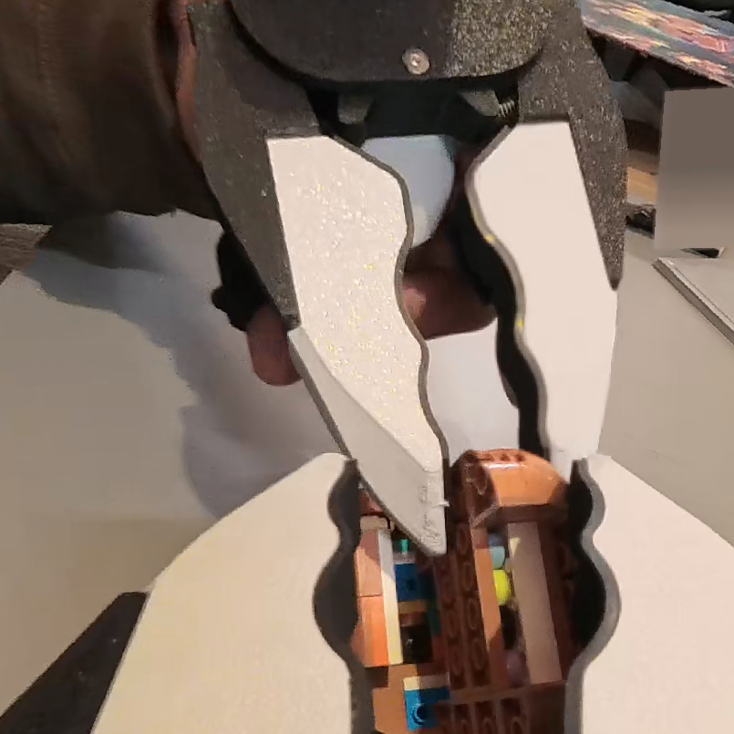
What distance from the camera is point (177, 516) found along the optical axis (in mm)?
240

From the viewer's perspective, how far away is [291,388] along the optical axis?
0.995ft

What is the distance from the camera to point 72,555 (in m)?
0.22

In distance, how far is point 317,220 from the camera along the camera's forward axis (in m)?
0.16

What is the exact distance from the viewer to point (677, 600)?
0.09 meters
